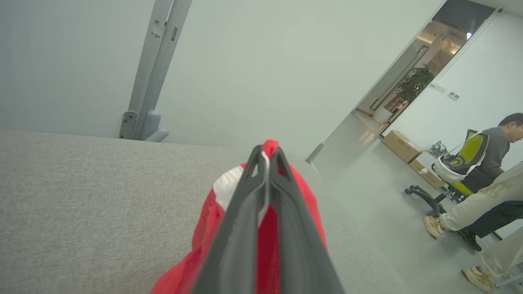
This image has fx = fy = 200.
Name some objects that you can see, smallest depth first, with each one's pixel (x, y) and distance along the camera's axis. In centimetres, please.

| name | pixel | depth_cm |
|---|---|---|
| beige shoe | [434, 226] | 161.2 |
| green office chair | [458, 170] | 171.1 |
| cardboard box | [425, 159] | 284.0 |
| cardboard box | [398, 143] | 322.5 |
| green potted plant | [418, 79] | 361.0 |

